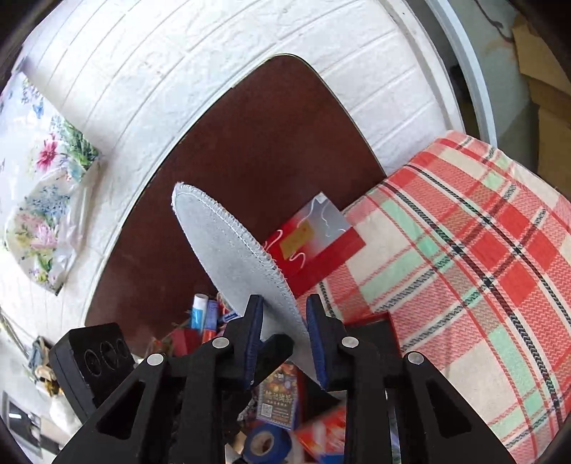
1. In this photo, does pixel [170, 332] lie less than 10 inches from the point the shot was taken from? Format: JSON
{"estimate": false}
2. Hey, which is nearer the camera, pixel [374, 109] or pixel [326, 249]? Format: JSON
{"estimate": "pixel [326, 249]"}
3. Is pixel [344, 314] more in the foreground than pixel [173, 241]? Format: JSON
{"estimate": true}
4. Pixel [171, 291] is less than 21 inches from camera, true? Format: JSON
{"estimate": true}
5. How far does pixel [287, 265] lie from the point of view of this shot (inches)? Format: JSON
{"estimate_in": 10.9}
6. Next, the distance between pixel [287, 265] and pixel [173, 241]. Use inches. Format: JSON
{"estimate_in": 7.6}
